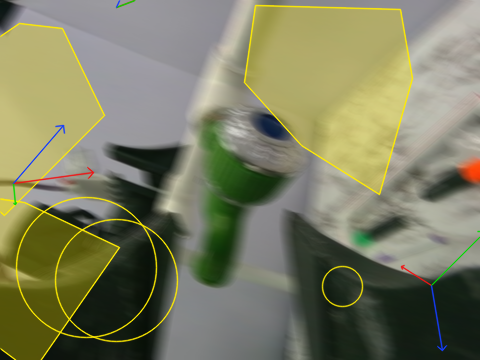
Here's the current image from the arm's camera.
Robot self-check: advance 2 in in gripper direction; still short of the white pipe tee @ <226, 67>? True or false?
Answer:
True.
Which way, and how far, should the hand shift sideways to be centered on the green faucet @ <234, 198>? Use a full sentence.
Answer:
The left/right displacement of the green faucet @ <234, 198> relative to the tool tip is 0.1 in right.
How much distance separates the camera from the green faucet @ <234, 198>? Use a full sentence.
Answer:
From the lens, the green faucet @ <234, 198> is about 4.9 in away.
